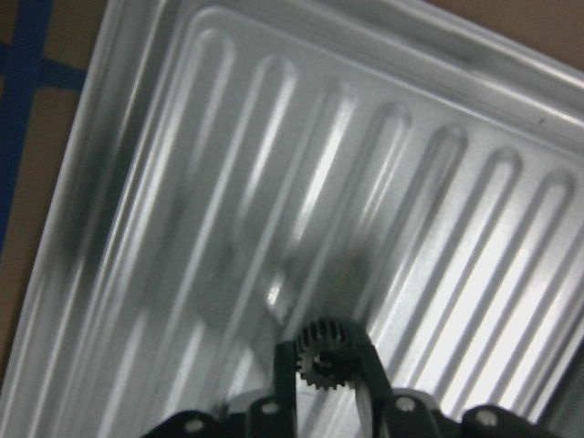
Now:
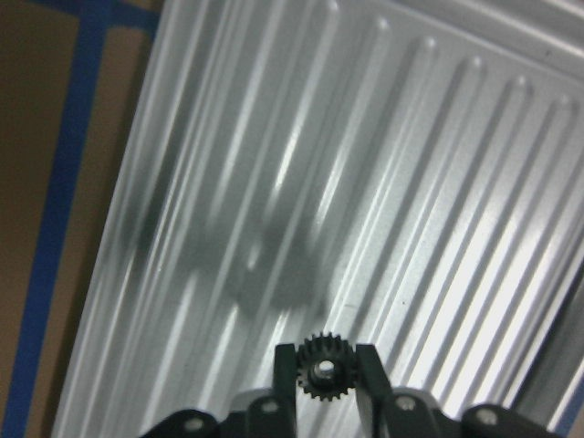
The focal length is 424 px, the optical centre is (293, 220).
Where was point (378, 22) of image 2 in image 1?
[341, 86]
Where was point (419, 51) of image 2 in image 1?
[389, 119]
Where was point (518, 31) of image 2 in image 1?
[506, 98]
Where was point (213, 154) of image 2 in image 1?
[153, 228]
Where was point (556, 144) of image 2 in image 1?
[547, 225]
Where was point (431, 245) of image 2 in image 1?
[399, 331]
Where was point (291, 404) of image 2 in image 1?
on the gripper
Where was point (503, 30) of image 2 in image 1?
[488, 96]
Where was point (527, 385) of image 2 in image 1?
out of view
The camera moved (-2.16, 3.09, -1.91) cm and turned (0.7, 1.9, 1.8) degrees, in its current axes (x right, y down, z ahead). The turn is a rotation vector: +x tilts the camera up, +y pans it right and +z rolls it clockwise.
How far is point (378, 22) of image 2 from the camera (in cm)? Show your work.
Match in image 1: (341, 86)
Lens distortion: small
With the camera's turn undone = (341, 86) rotated by (-0.7, -1.9, -1.8) degrees = (323, 91)
Disparity in y = 91 − 22 = 69 px
Pixels from centre = 91 − 220 = -129 px
Depth = (focal length × move down − pixels from centre × move ahead) ÷ disparity = (424 × 3.09 − (-129) × (-1.91)) ÷ 69 = (1310.16 − 246.39) ÷ 69 = 1063.77 ÷ 69 = 15.4 cm
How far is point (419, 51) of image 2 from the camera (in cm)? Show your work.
Match in image 1: (389, 119)
Lens distortion: small
With the camera's turn undone = (389, 119) rotated by (-0.7, -1.9, -1.8) degrees = (371, 122)
Disparity in y = 122 − 51 = 71 px
Pixels from centre = 122 − 220 = -98 px
Depth = (focal length × move down − pixels from centre × move ahead) ÷ disparity = (424 × 3.09 − (-98) × (-1.91)) ÷ 71 = (1310.16 − 187.18) ÷ 71 = 1122.98 ÷ 71 = 15.8 cm
